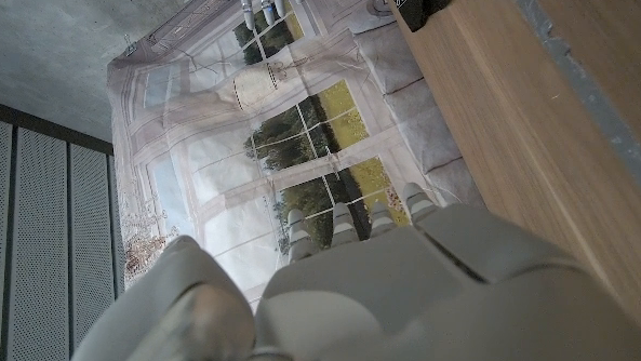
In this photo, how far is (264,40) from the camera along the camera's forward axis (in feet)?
2.31

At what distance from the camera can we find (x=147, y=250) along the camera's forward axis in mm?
583

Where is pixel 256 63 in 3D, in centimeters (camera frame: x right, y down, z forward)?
(-18.3, -30.6, 68.1)

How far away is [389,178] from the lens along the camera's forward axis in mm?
504

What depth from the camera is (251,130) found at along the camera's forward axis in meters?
0.59

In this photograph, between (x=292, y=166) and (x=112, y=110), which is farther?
(x=112, y=110)

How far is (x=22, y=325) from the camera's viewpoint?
0.85 m

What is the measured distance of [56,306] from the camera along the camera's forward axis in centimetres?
95.4

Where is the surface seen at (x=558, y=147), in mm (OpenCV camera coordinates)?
(255, -33, 275)

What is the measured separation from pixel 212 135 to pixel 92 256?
3.707 feet

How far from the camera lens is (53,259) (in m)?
0.99

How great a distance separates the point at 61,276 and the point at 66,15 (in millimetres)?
978

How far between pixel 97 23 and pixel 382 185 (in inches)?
45.92

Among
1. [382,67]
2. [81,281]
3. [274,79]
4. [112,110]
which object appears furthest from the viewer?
[81,281]

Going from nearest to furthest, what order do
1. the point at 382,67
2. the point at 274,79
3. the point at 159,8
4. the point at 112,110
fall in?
the point at 382,67 → the point at 274,79 → the point at 112,110 → the point at 159,8

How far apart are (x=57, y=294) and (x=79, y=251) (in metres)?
0.19

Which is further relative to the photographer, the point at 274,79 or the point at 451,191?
the point at 274,79

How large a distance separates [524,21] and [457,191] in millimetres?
278

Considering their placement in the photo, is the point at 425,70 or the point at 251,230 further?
the point at 425,70

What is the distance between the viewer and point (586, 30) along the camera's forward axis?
0.21 meters

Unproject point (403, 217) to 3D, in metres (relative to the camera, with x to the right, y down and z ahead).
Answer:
(0.159, 0.066, 0.471)

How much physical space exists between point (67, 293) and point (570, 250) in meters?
1.63

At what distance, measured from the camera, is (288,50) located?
0.67 metres
